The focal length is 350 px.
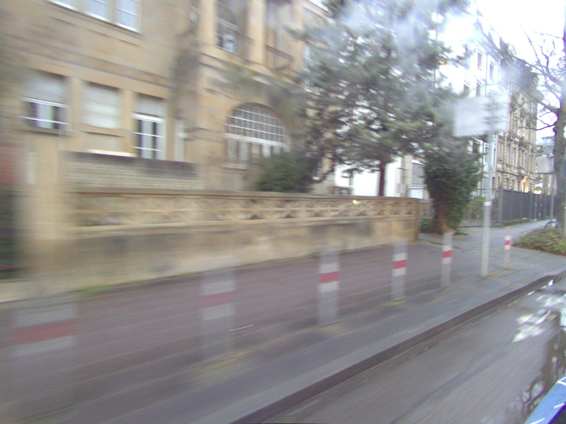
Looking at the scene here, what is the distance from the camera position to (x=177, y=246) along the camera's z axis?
5712mm

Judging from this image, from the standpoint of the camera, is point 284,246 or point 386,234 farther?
point 386,234

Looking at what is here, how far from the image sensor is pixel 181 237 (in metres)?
5.76

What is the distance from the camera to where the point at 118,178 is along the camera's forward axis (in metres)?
8.87

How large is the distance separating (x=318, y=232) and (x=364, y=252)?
148 centimetres

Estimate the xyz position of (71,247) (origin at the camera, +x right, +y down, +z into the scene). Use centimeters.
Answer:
(-279, 45, 468)

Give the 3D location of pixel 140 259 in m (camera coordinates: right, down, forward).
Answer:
(-2.15, 0.69, 5.34)

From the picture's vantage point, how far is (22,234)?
462 centimetres

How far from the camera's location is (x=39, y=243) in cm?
439

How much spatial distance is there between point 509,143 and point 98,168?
4454 centimetres

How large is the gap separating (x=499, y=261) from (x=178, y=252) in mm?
7353

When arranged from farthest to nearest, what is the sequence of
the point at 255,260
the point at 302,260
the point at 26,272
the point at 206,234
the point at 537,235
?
1. the point at 537,235
2. the point at 302,260
3. the point at 255,260
4. the point at 206,234
5. the point at 26,272

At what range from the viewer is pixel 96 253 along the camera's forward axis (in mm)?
4892

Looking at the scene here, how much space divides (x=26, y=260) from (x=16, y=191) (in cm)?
83

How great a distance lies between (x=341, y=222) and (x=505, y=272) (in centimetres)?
361

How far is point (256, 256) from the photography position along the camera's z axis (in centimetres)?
691

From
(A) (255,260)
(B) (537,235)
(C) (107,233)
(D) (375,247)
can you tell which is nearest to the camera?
(C) (107,233)

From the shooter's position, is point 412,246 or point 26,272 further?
point 412,246

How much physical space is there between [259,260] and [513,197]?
64.8ft

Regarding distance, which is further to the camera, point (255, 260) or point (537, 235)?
point (537, 235)

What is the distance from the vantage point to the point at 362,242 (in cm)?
948

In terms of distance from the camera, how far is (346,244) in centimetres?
891

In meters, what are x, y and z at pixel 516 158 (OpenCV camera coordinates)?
(28.19, -6.17, 42.02)
